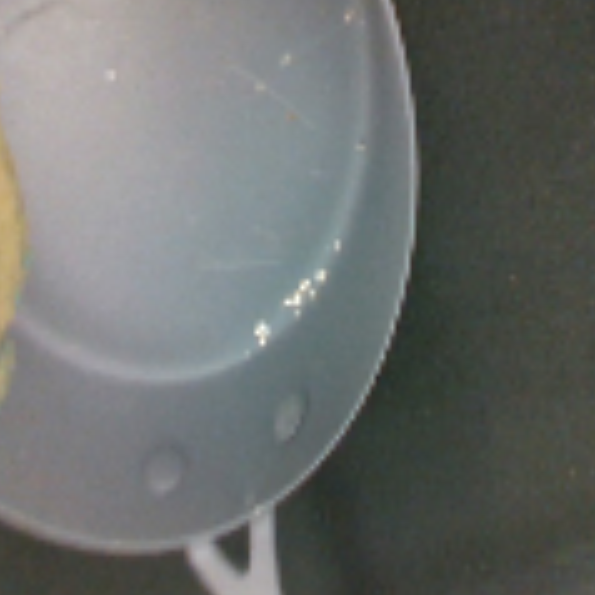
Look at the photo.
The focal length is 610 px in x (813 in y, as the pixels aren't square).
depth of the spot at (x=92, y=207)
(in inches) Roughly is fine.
6 inches.
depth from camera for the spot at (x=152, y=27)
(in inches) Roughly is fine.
I'd estimate 6 inches.
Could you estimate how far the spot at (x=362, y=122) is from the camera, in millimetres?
That's 147 millimetres.
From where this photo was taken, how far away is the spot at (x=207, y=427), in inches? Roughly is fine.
I'd estimate 6 inches.
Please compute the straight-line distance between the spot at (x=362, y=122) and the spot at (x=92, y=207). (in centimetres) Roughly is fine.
Roughly 7 centimetres in a straight line.
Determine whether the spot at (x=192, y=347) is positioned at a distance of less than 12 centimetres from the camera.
no
